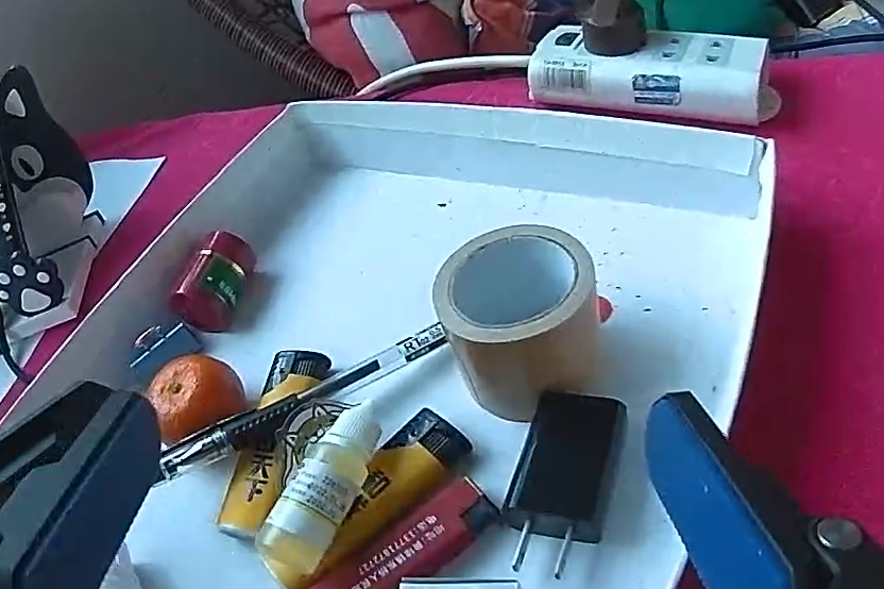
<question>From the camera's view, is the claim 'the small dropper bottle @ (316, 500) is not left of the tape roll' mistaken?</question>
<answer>yes</answer>
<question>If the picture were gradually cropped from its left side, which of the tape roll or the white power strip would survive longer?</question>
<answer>the white power strip</answer>
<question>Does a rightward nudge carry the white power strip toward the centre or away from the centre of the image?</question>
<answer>away from the centre</answer>
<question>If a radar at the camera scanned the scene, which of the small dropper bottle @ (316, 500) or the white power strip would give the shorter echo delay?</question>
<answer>the small dropper bottle</answer>
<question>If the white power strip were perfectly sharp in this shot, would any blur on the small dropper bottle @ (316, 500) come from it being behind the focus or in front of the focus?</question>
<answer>in front of the focus</answer>
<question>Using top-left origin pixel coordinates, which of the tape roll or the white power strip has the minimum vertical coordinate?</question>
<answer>the white power strip</answer>
